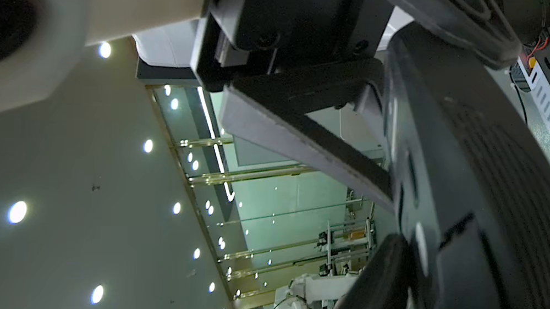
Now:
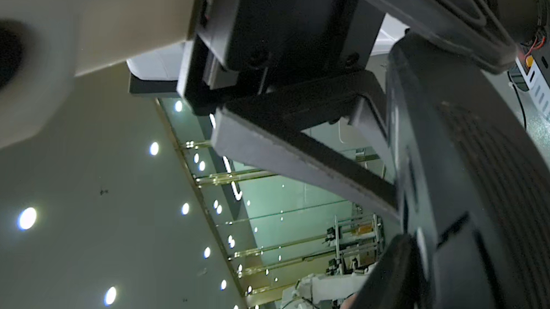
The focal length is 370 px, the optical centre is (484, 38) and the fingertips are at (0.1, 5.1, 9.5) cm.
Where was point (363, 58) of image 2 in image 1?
[371, 45]
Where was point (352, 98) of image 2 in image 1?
[358, 84]
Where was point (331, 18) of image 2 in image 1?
[340, 5]
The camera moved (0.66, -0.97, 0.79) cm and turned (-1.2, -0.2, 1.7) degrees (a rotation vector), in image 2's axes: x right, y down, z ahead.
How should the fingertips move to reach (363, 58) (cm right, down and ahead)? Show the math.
Match in image 1: (371, 45)
Lens distortion: small, but non-square pixels can throw off triangulation
Depth ≈ 17.7 cm
Right of the camera = (x - centre x) × depth / focal length = (363 - 484) × 17.7 / 370 = -5.8 cm
Down from the camera = (y - centre y) × depth / focal length = (58 - 38) × 17.7 / 370 = 1.0 cm
From the fingertips = (right, down, depth) - fingertips = (-5.8, 1.0, 17.7) - (0.1, 5.1, 9.5) = (-5.9, -4.1, 8.2) cm
Would the fingertips close on that exact spot? no
